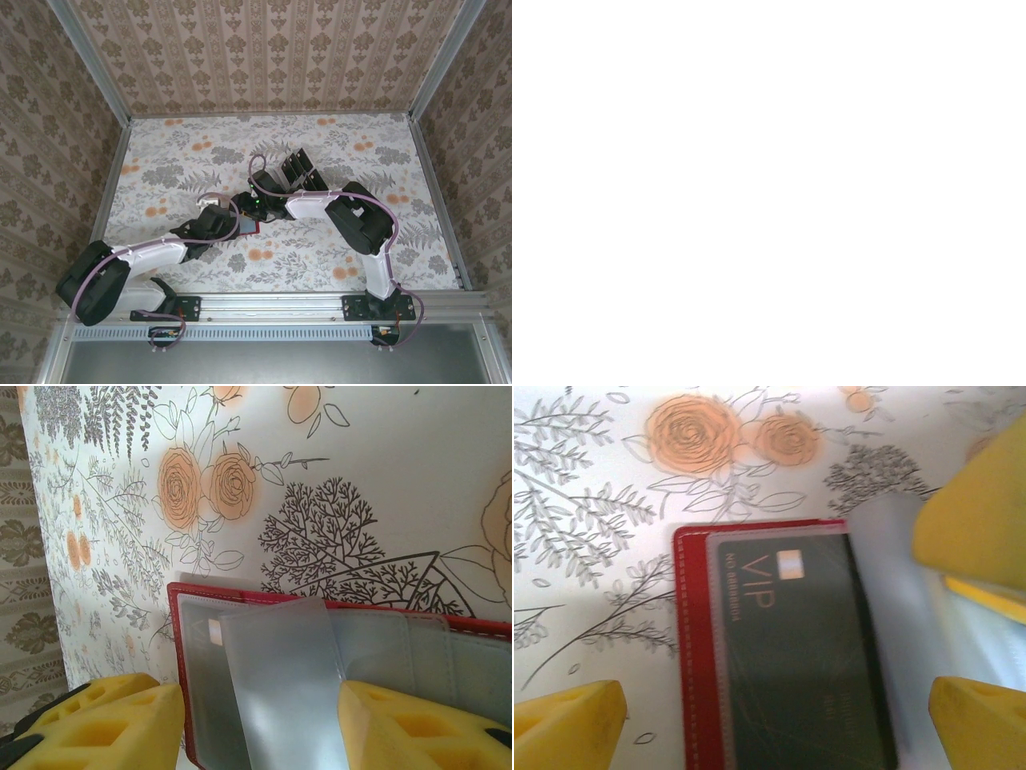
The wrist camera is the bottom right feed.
gripper-frame offset to the card holder at pixel (691,650)?
1: 30 mm to the left, then 3 mm up, then 16 mm forward 2: 30 mm to the right, then 3 mm up, then 16 mm forward
1
Give the along-axis distance from the fingertip plane to the dark credit card at pixel (802,658). Measure in mm. A rough figure will do.
16 mm
